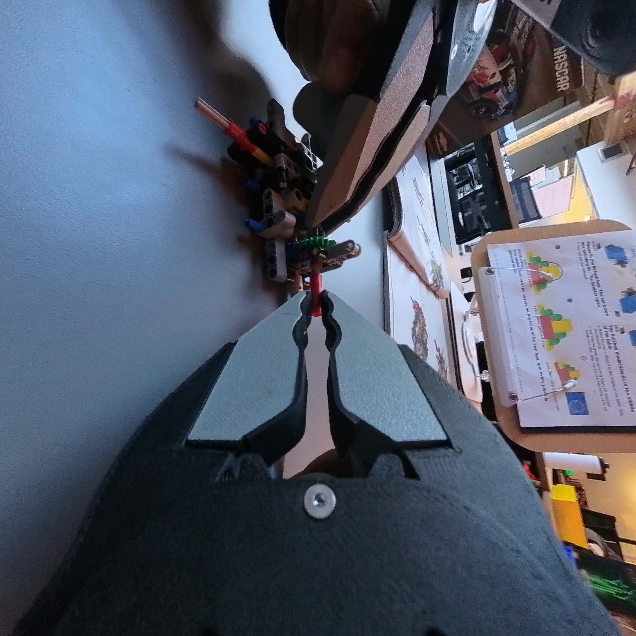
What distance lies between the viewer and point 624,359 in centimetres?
37.7

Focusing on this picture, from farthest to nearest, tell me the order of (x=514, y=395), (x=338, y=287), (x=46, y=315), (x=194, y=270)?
1. (x=514, y=395)
2. (x=338, y=287)
3. (x=194, y=270)
4. (x=46, y=315)

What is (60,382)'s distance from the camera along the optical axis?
8.1 centimetres

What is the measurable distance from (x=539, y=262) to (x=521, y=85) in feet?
1.291

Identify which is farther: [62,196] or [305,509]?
[62,196]

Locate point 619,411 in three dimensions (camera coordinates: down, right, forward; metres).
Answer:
(0.128, 0.414, 0.366)

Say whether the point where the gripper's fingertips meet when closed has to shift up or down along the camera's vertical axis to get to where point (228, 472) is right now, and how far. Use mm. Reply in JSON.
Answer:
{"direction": "down", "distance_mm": 48}

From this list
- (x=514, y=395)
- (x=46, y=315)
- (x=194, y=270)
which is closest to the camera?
(x=46, y=315)

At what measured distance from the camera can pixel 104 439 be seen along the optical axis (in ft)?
0.284

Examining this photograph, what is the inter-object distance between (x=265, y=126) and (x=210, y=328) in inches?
4.26

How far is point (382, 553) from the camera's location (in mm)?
43

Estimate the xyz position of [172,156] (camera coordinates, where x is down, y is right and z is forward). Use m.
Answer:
(-0.074, -0.067, 0.122)

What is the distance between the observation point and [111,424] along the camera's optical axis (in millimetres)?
88

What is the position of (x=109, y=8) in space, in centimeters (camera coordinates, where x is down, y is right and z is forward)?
(-13.0, -8.8, 11.2)

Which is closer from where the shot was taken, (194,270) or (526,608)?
(526,608)

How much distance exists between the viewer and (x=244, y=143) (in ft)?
0.442

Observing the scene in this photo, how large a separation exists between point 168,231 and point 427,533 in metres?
0.131

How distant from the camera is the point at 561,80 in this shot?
50.6cm

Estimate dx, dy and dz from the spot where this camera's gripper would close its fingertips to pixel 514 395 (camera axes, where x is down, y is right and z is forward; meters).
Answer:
(0.123, 0.279, 0.225)

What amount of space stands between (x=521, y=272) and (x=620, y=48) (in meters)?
0.360

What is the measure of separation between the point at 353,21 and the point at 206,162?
94 millimetres

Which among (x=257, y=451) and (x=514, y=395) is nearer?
(x=257, y=451)

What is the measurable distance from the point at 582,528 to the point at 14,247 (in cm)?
214.5

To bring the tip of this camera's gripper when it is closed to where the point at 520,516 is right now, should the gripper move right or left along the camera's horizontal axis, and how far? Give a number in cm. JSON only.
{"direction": "right", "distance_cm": 3.9}

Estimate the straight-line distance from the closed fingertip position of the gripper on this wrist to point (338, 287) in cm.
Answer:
6.2

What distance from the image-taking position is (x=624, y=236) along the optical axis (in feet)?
1.337

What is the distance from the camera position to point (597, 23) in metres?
0.121
